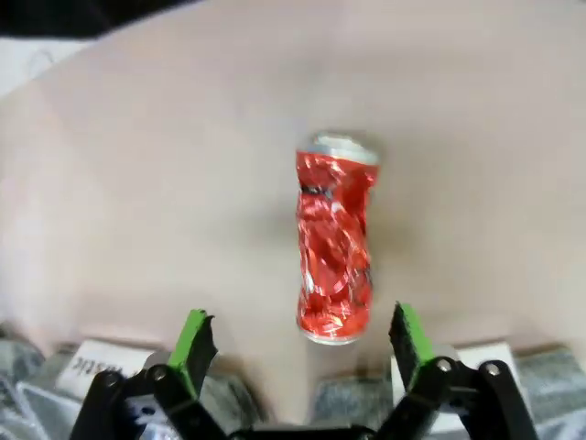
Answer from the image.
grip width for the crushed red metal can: 4.3 cm.
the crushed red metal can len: 13.3 cm.
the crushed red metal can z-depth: 18.3 cm.
